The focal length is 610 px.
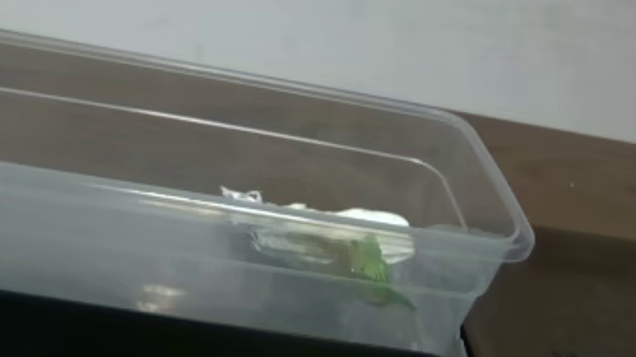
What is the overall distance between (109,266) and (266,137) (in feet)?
0.45

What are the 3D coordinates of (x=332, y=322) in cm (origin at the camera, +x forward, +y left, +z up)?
(27.8, -0.6, -6.5)

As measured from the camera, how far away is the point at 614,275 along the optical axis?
1.444 ft

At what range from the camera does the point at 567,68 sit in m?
0.62

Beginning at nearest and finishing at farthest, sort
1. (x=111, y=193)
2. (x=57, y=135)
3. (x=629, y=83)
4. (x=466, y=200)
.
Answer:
(x=111, y=193) → (x=466, y=200) → (x=57, y=135) → (x=629, y=83)

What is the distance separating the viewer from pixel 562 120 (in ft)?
2.12

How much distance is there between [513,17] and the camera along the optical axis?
0.59 metres

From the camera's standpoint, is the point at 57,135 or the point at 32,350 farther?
the point at 57,135

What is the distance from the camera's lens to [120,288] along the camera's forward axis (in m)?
0.26

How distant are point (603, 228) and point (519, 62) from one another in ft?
0.63

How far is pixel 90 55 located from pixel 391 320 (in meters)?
0.22

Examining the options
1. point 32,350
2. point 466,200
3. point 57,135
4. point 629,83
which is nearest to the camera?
point 32,350

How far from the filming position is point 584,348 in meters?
0.37

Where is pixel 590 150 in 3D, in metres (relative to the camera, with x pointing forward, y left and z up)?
(0.624, -0.267, 0.028)

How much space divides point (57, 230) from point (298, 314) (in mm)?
111

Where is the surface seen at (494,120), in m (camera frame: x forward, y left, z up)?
(0.637, -0.178, 0.059)

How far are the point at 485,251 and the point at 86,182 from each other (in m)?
0.16

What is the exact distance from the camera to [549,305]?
1.294 feet

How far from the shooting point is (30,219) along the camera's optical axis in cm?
23.6

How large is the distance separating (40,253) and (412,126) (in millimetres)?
214

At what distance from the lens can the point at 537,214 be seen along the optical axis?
0.50 metres
